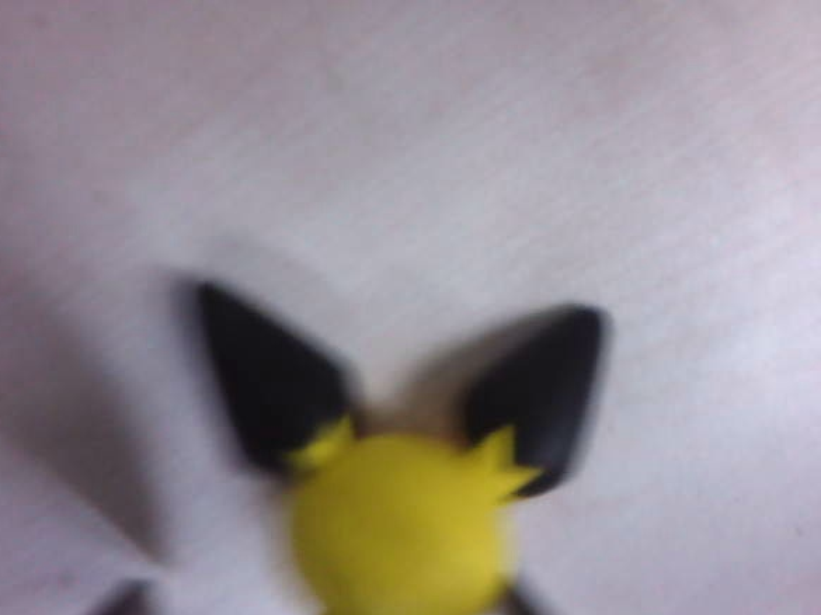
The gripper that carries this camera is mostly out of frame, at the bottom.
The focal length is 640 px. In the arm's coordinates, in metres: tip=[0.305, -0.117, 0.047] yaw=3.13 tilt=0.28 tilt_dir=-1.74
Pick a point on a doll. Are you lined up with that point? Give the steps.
Doll: pixel (400, 539)
Going straight down, the gripper lands at: (321, 594)
Offset right in the picture ~ 0.011 m
Offset up in the picture ~ 0.014 m
Picture right, in the arm's axes = (cos(yaw), sin(yaw)) = (cos(3.13), sin(3.13)) = (-1.000, 0.012)
Picture up, in the arm's axes = (-sin(yaw), cos(yaw)) = (-0.012, -1.000)
Move = offset right * picture right + offset up * picture up = 0.011 * (-1.000, 0.012) + 0.014 * (-0.012, -1.000) = (-0.011, -0.014) m
Target = tip + move = (0.305, -0.117) + (-0.011, -0.014) = (0.294, -0.131) m
Distance to move = sqrt((-0.011)**2 + (-0.014)**2) = 0.018 m
Lined up (within 0.02 m)? 0.018 < 0.02, so yes
